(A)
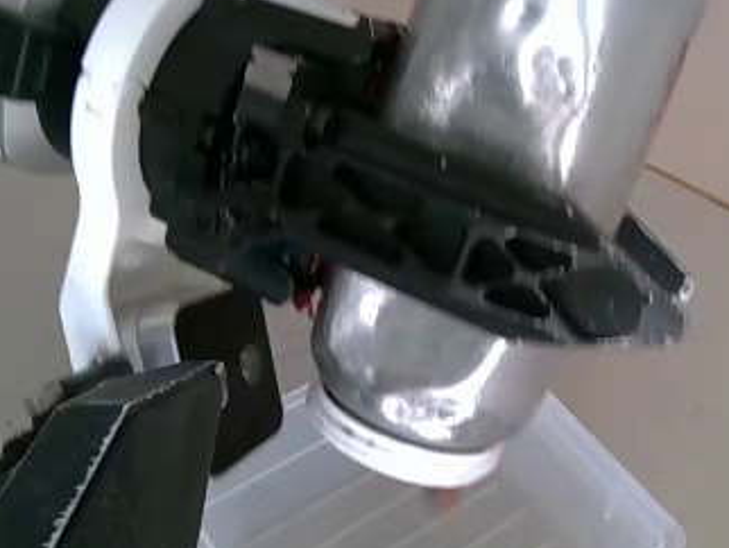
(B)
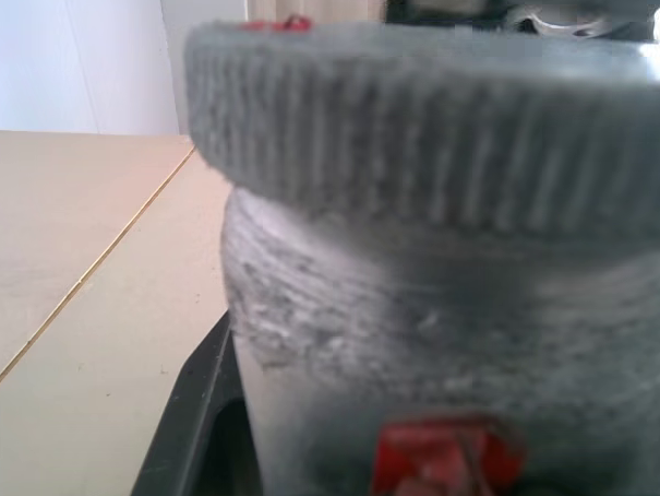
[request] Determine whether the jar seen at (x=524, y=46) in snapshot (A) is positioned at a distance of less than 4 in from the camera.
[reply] No.
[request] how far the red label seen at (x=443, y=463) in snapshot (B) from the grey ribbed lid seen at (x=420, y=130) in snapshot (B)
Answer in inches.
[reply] About 1.7 in.
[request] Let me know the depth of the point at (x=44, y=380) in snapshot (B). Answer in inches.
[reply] About 10.2 in.
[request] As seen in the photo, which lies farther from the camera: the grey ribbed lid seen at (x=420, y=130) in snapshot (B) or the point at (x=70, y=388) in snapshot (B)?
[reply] The point at (x=70, y=388) in snapshot (B).
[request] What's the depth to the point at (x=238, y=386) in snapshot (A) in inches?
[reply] About 7.9 in.
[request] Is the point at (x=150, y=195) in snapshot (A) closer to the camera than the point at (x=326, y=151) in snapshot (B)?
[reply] No.
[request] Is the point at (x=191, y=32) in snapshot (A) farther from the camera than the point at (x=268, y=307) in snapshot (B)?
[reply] Yes.
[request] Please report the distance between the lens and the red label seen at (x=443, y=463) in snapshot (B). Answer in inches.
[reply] About 2.3 in.
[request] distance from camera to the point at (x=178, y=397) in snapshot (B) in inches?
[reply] About 2.7 in.
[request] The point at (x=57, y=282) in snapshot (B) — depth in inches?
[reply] About 13.5 in.
